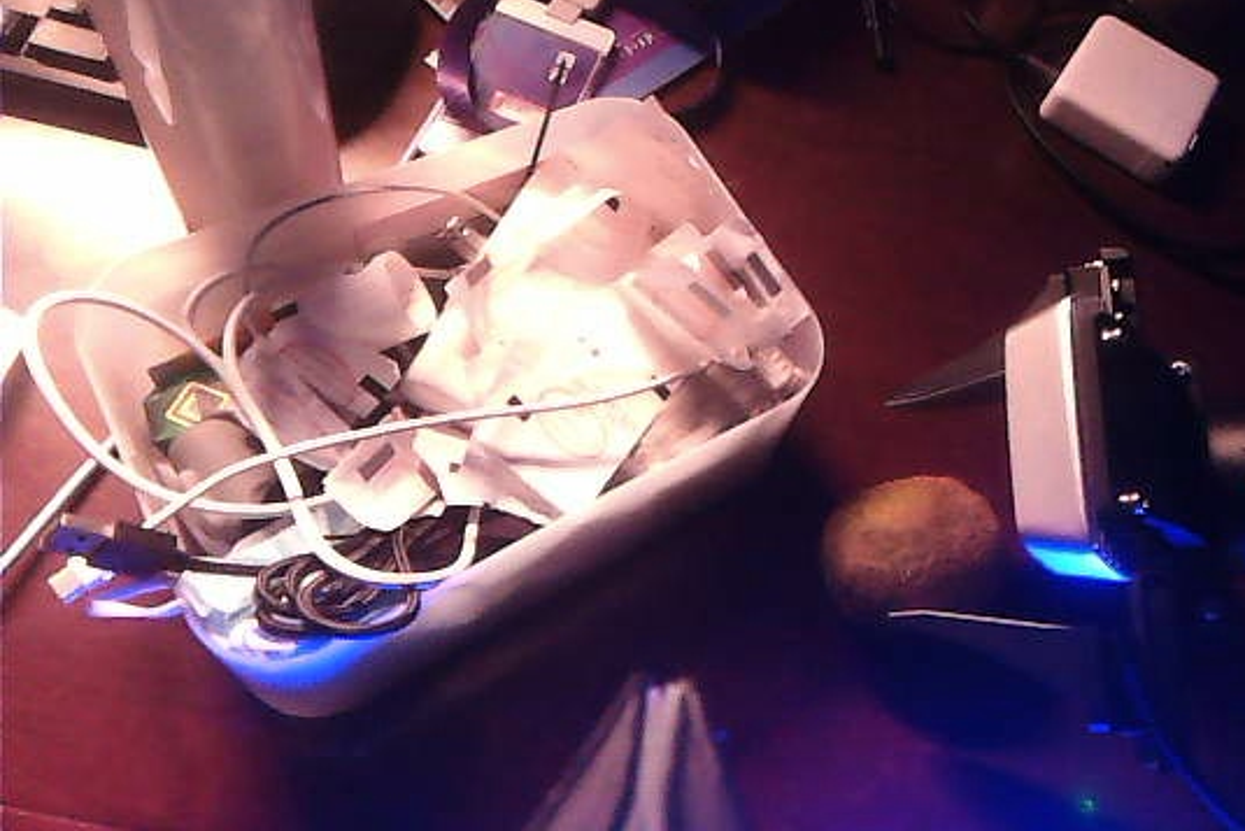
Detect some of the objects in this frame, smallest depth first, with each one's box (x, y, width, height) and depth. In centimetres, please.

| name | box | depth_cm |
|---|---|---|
| white cable | [88, 598, 98, 24] | 28.9 |
| black coiled cable | [254, 526, 167, 109] | 29.9 |
| white plastic bin | [79, 100, 745, 617] | 30.8 |
| white cable | [21, 291, 265, 228] | 30.8 |
| white cable | [221, 296, 445, 291] | 32.8 |
| white cable | [0, 459, 100, 118] | 38.5 |
| white power adapter | [1038, 16, 181, 168] | 57.7 |

